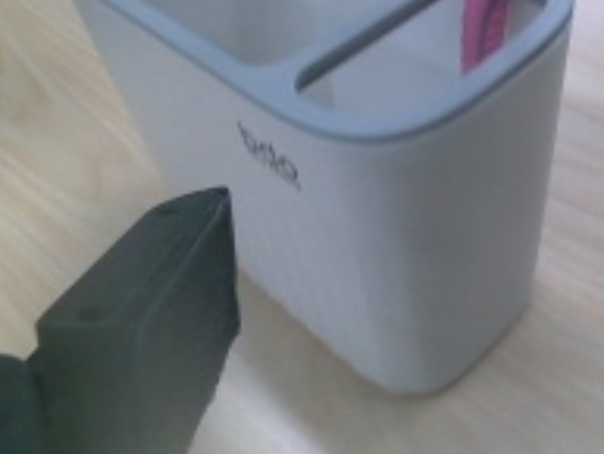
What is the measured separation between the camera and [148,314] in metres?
0.07

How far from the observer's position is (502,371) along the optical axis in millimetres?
211

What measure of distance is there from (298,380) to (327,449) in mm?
25

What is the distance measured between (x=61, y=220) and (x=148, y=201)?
0.04 meters

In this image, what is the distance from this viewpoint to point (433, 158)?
132 millimetres

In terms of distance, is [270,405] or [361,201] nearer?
[361,201]

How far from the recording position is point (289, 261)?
19.9 cm

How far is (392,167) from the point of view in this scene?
131 mm

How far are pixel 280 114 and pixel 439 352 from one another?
0.09 metres

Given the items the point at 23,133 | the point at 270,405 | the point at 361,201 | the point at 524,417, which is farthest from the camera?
the point at 23,133

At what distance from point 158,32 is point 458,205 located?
0.08 m

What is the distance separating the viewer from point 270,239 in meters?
0.20

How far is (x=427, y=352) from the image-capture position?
0.619ft

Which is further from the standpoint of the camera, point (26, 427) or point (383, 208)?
point (383, 208)

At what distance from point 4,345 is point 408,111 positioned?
0.624ft

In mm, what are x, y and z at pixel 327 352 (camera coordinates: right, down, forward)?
(9, 41, 229)

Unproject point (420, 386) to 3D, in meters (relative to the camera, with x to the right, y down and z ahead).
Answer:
(0.036, 0.047, 0.202)

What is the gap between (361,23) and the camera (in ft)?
0.50

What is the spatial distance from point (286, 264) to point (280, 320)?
1.74 inches

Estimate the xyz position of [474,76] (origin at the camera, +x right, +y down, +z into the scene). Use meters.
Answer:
(0.035, -0.030, 0.132)

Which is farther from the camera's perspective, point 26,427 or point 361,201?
point 361,201

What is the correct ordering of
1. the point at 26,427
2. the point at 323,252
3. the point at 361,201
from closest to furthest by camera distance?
1. the point at 26,427
2. the point at 361,201
3. the point at 323,252

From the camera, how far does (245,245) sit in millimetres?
228
